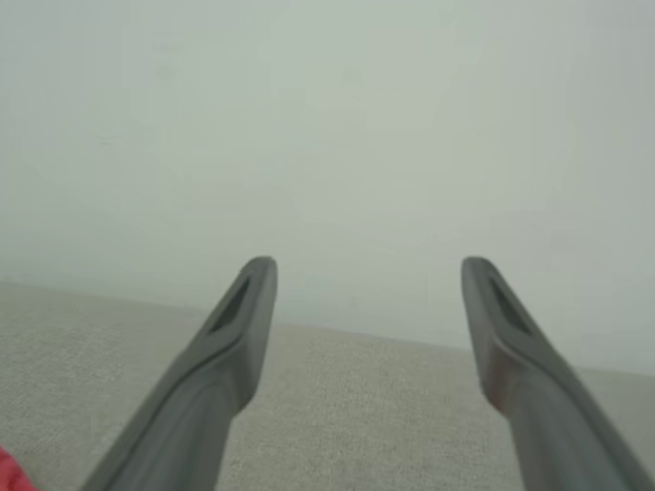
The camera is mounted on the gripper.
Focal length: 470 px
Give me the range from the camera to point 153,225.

Depth: 0.728 m.

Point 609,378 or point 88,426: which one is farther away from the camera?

Point 609,378 is further away.

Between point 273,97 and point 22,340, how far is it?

Looks like 0.392 m.

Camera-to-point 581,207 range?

About 0.553 m from the camera.

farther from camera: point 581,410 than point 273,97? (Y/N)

N

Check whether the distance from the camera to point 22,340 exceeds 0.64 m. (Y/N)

N

